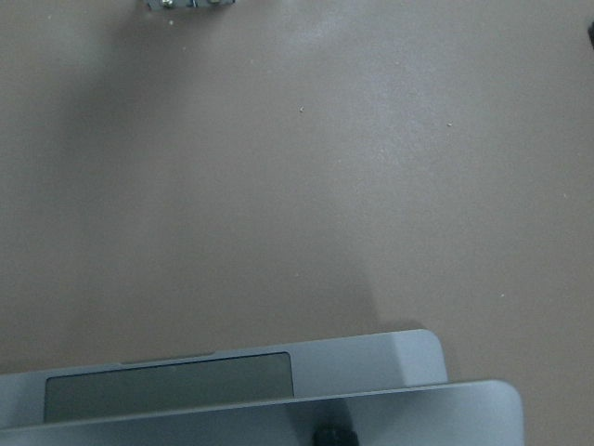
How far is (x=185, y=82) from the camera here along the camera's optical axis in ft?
0.99

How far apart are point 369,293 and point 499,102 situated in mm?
158

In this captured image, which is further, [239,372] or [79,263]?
[79,263]

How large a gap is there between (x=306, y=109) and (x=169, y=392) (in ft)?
0.64

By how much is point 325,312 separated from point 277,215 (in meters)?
0.07

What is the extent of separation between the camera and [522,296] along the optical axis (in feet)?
0.83

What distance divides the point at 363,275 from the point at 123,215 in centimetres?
15.6

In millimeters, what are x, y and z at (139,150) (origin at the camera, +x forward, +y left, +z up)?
(287, 106, 47)

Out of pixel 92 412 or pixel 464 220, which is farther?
pixel 464 220

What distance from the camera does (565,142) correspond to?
281 mm

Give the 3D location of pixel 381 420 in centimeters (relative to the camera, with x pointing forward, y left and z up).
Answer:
(16.8, -3.3, -7.8)

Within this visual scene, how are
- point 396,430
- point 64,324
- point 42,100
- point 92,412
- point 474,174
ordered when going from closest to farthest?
point 396,430, point 92,412, point 64,324, point 474,174, point 42,100

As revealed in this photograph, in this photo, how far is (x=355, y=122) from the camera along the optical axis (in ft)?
0.95

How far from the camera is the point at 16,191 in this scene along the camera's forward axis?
0.28 m

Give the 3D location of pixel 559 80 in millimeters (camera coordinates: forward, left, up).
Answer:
(294, -179, 97)

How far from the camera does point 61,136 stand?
0.29 meters

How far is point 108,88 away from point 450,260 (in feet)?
0.85

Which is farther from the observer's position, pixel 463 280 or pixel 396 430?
pixel 463 280

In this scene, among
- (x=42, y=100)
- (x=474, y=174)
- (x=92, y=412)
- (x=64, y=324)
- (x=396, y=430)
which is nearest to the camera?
(x=396, y=430)

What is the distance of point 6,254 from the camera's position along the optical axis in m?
0.27

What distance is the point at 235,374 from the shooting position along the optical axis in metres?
0.24

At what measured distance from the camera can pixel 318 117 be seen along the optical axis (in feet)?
0.95

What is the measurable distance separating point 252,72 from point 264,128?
45 millimetres
